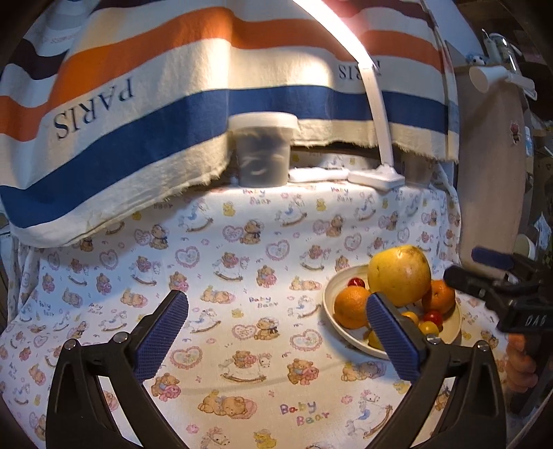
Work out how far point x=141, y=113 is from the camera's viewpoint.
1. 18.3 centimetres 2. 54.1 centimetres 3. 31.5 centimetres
1. 18.3 centimetres

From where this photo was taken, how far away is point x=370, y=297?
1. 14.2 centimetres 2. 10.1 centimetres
2. 10.1 centimetres

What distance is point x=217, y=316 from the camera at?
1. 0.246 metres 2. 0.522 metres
1. 0.246 metres

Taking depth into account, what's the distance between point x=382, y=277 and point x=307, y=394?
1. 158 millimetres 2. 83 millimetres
1. 158 millimetres

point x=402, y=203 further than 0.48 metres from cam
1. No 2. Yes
1. No

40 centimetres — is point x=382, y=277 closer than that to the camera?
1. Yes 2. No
1. Yes

